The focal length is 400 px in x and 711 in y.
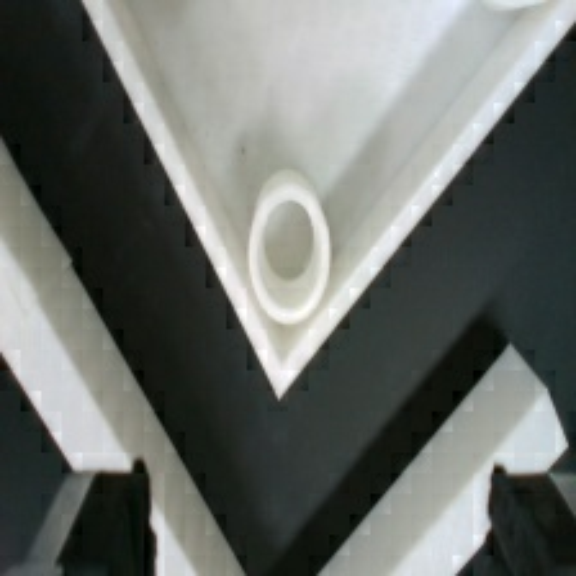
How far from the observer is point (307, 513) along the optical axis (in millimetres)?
211

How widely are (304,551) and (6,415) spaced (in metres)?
0.153

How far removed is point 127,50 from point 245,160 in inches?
2.11

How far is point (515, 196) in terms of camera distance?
0.614 ft

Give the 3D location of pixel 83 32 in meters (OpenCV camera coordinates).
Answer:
(-0.085, -0.058, 0.167)

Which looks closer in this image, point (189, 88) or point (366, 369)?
point (189, 88)

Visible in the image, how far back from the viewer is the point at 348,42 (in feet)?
0.555

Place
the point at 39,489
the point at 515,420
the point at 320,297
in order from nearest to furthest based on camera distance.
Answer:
the point at 320,297
the point at 515,420
the point at 39,489

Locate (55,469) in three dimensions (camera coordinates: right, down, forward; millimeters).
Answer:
(-118, 52, 203)

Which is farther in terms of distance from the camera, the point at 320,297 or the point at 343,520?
the point at 343,520

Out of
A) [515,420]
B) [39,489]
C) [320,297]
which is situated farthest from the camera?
[39,489]

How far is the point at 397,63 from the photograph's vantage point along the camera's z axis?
6.76 inches

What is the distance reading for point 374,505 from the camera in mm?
211

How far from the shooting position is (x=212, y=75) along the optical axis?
0.170m

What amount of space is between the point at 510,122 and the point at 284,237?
10.5 cm

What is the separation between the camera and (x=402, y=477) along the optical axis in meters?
0.206

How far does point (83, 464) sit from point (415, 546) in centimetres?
14.6

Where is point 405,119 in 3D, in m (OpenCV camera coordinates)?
(0.049, -0.040, 0.176)

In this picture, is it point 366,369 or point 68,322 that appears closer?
point 68,322

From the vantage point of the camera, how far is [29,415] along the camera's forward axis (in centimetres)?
19.8

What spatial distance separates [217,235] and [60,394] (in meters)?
0.079

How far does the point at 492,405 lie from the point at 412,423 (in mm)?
37

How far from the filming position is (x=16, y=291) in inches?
6.30
